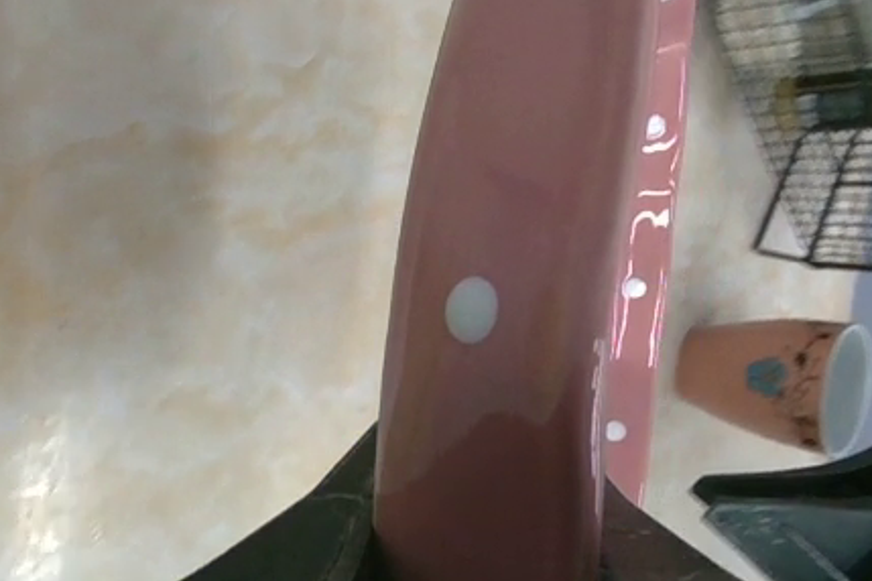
Quick check: width of the orange cup seen at column 775, row 374, in inches? Roughly is fine. -> 3 inches.
What's the distance from my viewpoint to the orange cup seen at column 775, row 374, in inches? Roughly is fine. -> 21 inches.
How long is it, the orange cup seen at column 775, row 374, in inches? Roughly is fine. -> 5 inches.
